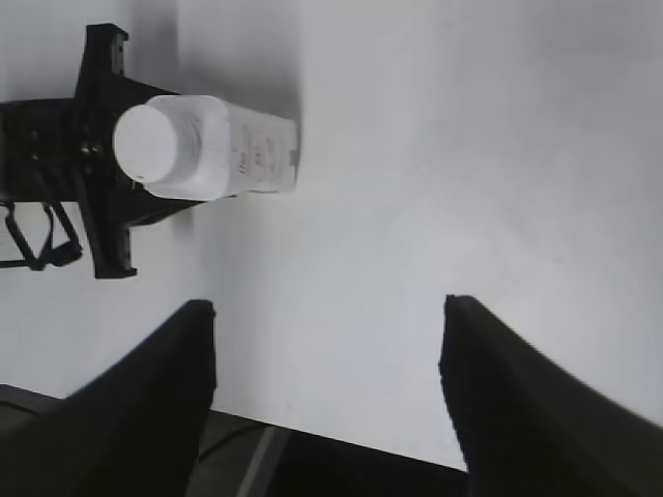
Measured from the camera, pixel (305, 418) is 39.0 cm away.
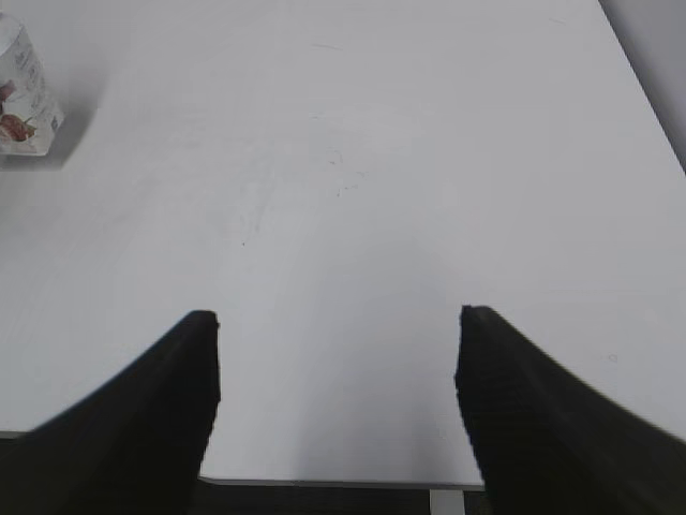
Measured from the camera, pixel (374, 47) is 58.1 cm away.
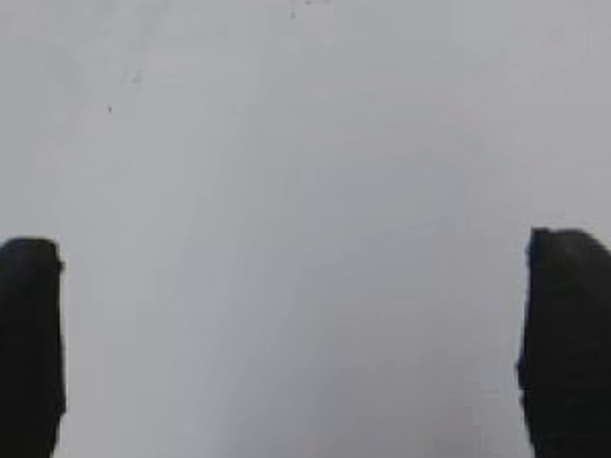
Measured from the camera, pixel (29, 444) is 11.1 cm away.
